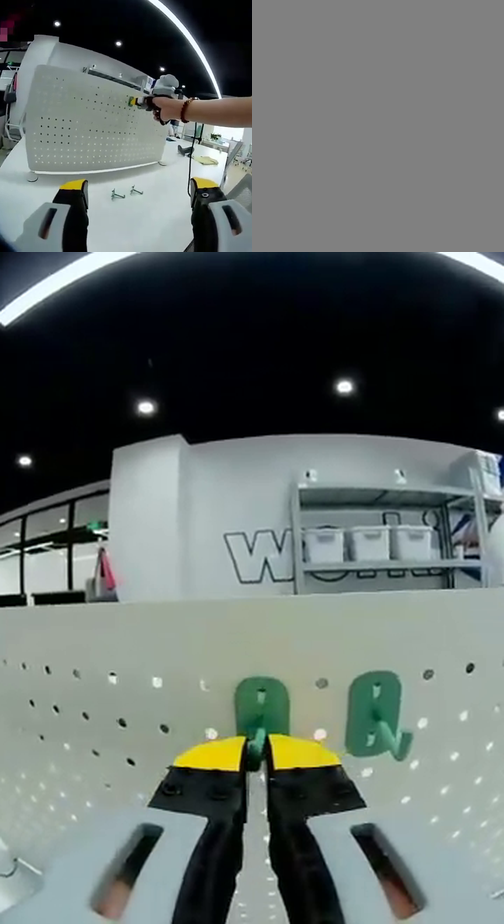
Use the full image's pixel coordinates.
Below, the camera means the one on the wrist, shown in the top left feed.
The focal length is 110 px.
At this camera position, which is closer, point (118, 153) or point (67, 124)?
point (67, 124)

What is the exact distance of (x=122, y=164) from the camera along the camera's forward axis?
0.50 m

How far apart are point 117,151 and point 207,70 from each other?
296.0 centimetres

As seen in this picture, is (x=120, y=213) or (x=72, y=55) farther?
(x=72, y=55)

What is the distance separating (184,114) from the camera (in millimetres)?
235

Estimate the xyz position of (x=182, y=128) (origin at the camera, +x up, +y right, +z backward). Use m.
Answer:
(-0.100, 2.584, -4.641)

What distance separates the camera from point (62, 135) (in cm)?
33.3

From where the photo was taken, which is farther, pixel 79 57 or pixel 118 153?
pixel 79 57

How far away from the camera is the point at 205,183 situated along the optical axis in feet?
0.24

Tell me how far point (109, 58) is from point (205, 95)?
15.307ft

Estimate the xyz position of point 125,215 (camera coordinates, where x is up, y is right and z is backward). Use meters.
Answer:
(-0.239, -0.009, -0.227)

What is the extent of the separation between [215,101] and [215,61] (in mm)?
3285

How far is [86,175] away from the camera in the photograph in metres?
0.39

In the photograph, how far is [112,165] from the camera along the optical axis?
0.47m

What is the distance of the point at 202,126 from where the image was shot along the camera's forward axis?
1.86 meters

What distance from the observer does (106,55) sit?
8.788ft

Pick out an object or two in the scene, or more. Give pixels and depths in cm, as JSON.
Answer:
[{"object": "white table", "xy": [150, 220], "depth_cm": 21.1}, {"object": "pegboard", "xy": [87, 128], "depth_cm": 38.1}]

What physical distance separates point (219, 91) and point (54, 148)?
15.235ft
